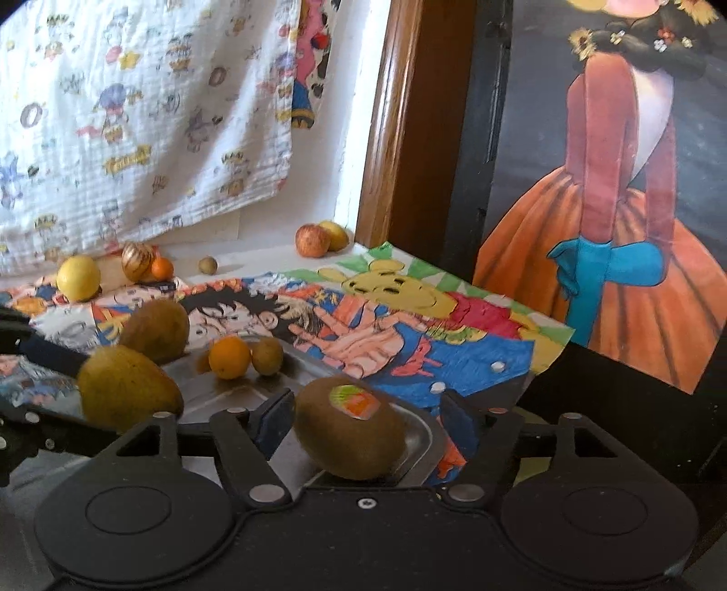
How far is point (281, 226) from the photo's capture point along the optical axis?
0.600 metres

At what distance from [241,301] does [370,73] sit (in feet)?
1.674

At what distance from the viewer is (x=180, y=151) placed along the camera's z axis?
15.30 inches

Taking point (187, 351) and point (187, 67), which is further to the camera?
point (187, 67)

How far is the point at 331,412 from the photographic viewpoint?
0.139m

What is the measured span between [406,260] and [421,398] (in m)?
0.378

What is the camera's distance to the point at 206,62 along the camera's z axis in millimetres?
340

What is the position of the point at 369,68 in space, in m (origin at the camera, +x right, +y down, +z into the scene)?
(0.001, -0.482, 0.545)

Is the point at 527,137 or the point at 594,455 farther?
the point at 527,137

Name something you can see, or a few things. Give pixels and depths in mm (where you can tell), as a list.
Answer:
- small round fruit (208, 264): 432 mm
- lemon (78, 277): 283 mm
- sticker (355, 402)
- striped fruit (137, 259): 365 mm

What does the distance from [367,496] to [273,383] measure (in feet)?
0.663

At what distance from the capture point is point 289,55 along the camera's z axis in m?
0.428

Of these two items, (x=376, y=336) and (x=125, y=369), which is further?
(x=376, y=336)

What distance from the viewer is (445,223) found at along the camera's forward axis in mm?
764

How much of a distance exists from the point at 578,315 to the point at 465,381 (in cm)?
50.4

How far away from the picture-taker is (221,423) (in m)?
0.084

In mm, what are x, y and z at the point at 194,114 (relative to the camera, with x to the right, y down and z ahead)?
(-250, -285, 379)

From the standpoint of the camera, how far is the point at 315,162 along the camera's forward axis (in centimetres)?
60.1
